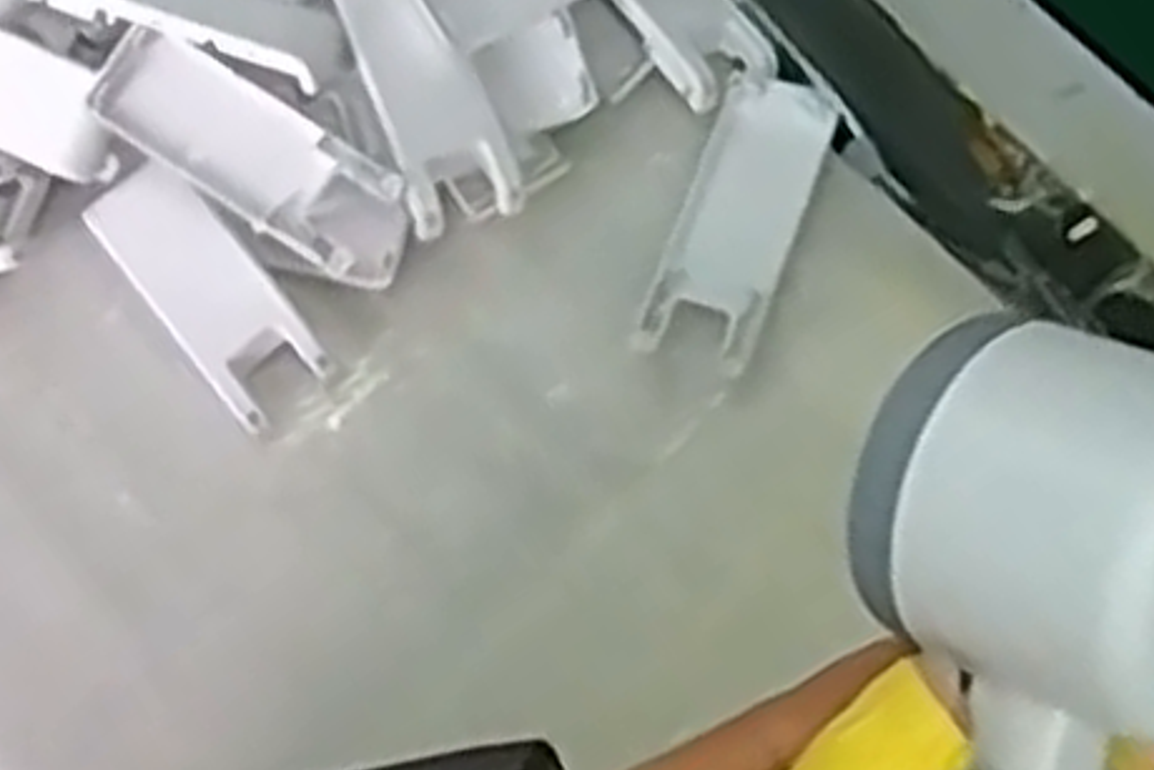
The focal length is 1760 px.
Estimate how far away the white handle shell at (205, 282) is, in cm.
60.7
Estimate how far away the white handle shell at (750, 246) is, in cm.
59.0
